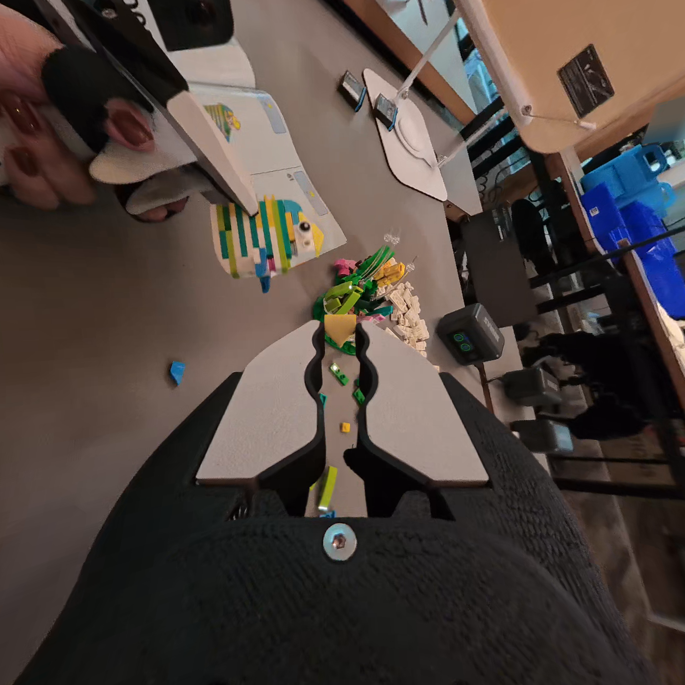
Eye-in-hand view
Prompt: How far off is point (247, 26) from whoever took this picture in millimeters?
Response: 343 mm

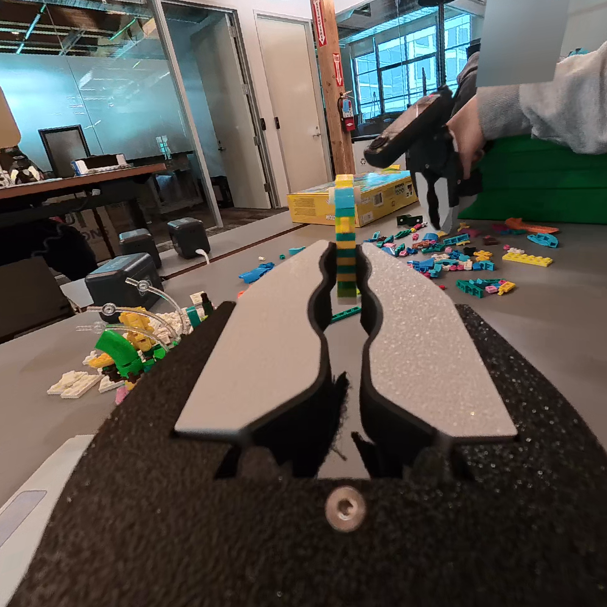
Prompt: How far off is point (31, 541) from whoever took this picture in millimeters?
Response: 198 mm

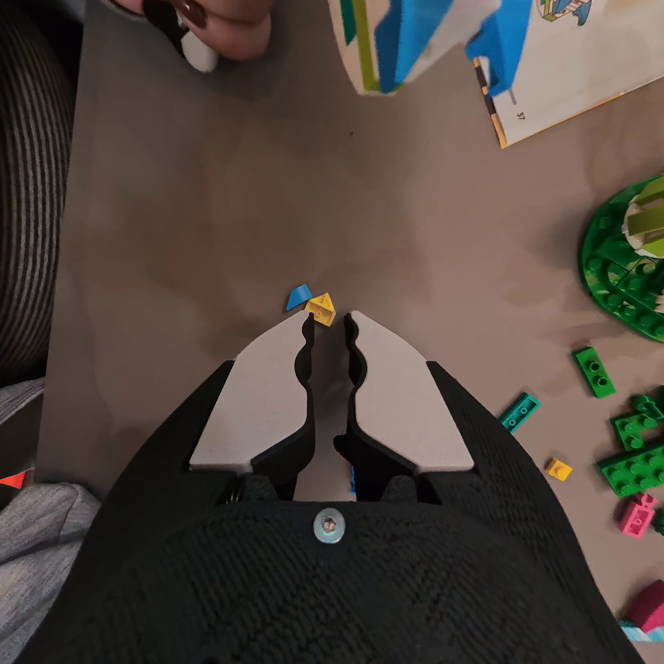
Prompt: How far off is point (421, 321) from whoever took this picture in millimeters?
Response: 143 mm

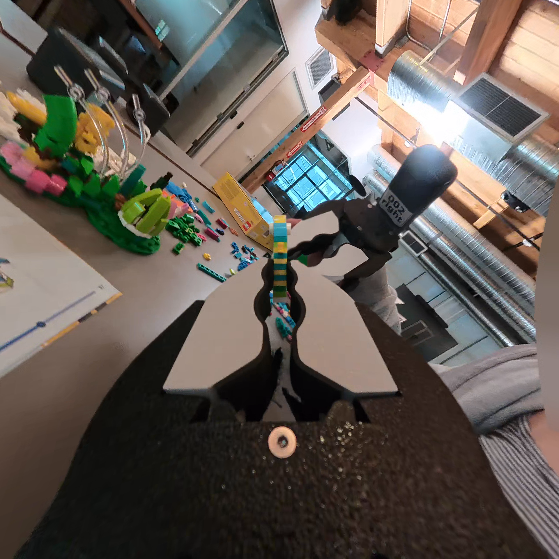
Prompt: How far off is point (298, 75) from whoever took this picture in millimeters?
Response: 4121 mm

